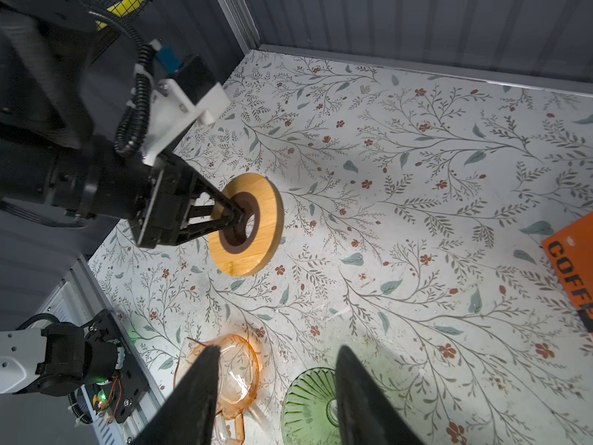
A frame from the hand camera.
- How far is the surface at (40, 96) from where the picture was taken?
- 4.8 inches
- When you look at this photo, can you tell me which of the two, the surface at (189, 419) or the surface at (239, 264), is positioned farther away from the camera that took it?
- The surface at (239, 264)
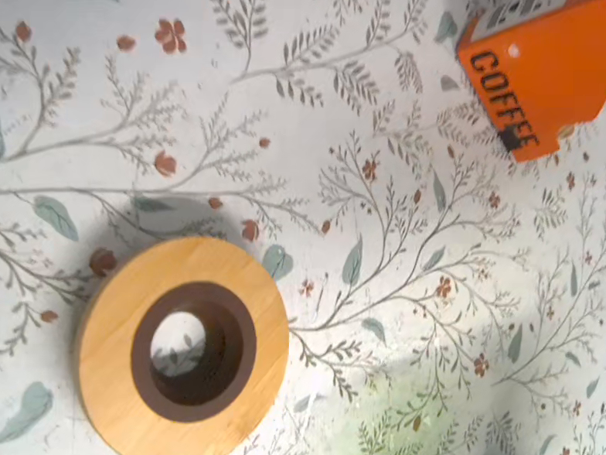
- How far is the surface at (252, 198) from where the picture was taken?
- 11.6 inches
- When you look at this photo, can you tell me which of the two, the surface at (355, 392) or the surface at (150, 270), is positioned farther away from the camera that took it?
- The surface at (355, 392)
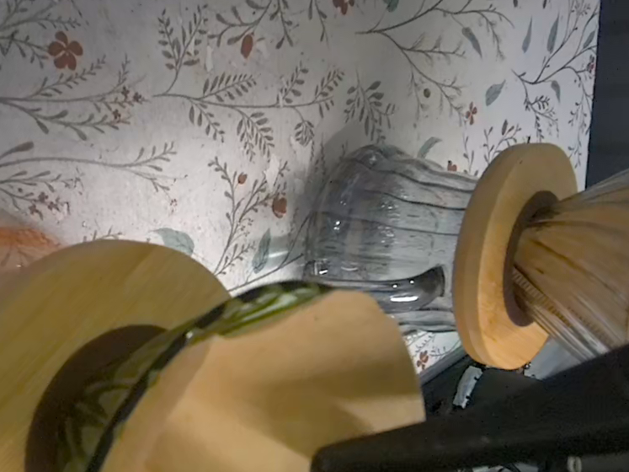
- How far is the surface at (340, 173) from where the picture was taken?
- 13.4 inches
- When you look at this photo, can you tell me which of the two, the surface at (34, 40) or the surface at (287, 175), is positioned farther away from the camera that took it?
- The surface at (287, 175)
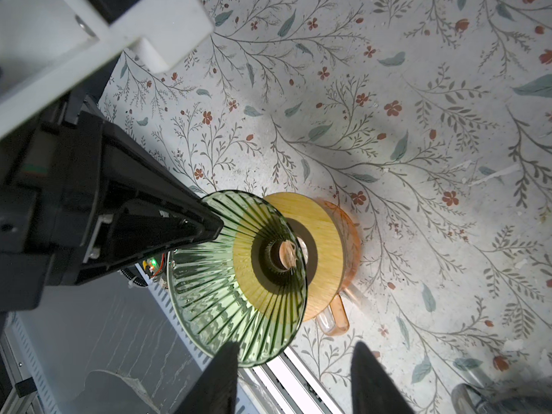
- How far is the surface at (273, 327) from where the picture was taken?
- 6.3 inches
- When you look at this photo, can you tell me which of the two, the surface at (14, 304) or the surface at (287, 413), is positioned farther away from the camera that took it?
- The surface at (287, 413)
